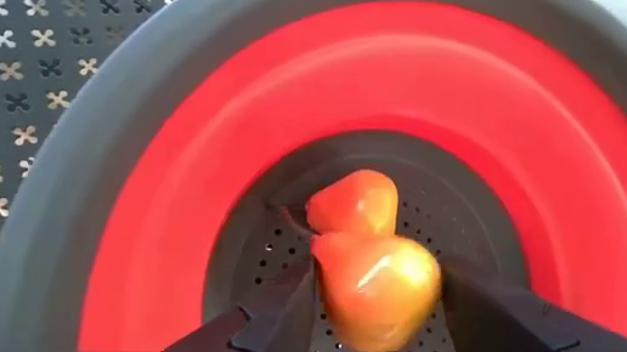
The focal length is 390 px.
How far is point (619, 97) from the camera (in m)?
0.13
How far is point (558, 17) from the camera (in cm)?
11.9
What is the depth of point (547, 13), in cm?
11.8
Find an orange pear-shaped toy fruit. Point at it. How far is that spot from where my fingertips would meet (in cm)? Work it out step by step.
Where the fingertips would meet: at (385, 267), depth ≈ 10.9 cm
Orange pear-shaped toy fruit: at (380, 278), depth ≈ 8.6 cm
Forward = object depth - fingertip depth = 8.6 - 10.9 = -2.3 cm
Right of the fingertips ≈ -0.3 cm
Down from the fingertips ≈ -0.2 cm
Distance = sqrt(forward^2 + right^2 + down^2) = sqrt((-2.3)^2 + (-0.3)^2 + (-0.2)^2) = 2.3 cm
